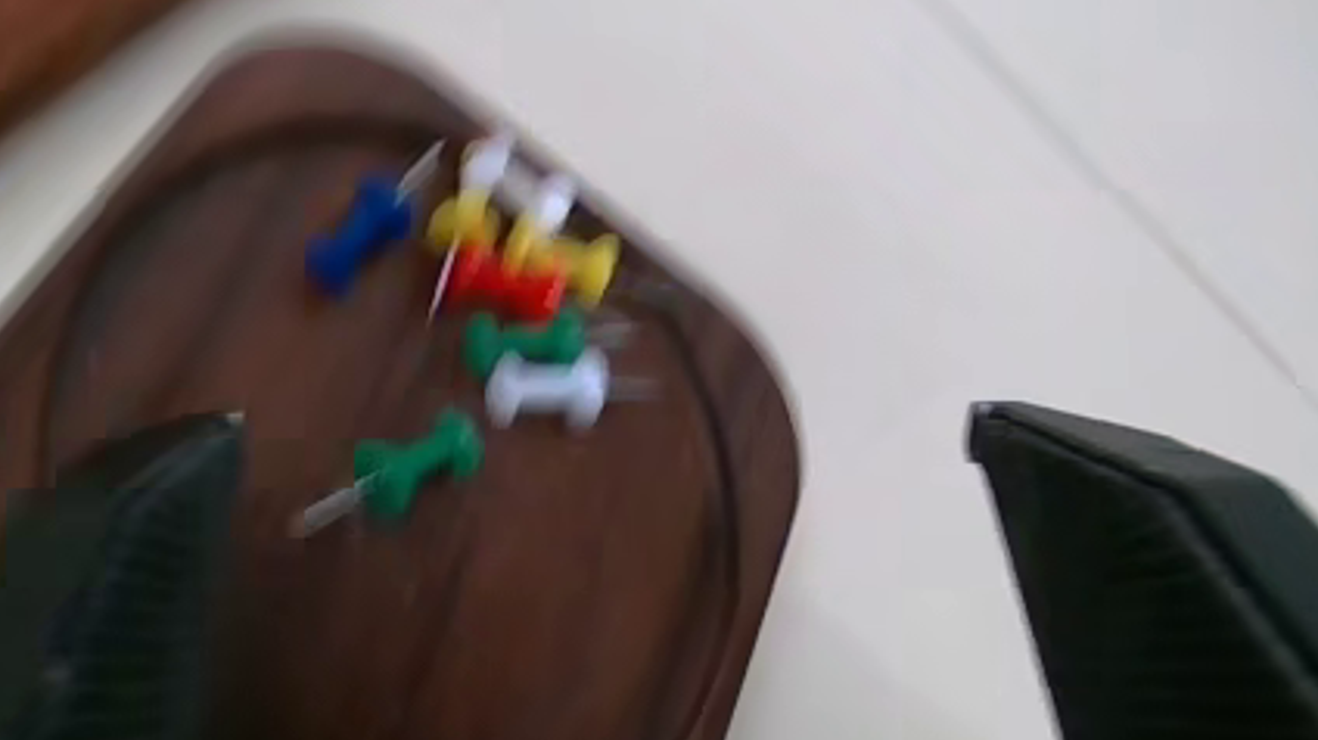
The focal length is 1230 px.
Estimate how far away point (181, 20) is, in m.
0.153
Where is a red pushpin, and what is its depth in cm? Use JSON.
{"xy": [526, 293], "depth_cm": 15.0}
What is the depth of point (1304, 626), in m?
0.065
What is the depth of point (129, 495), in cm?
8.1
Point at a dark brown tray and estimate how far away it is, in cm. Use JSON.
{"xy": [474, 704], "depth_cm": 13.0}
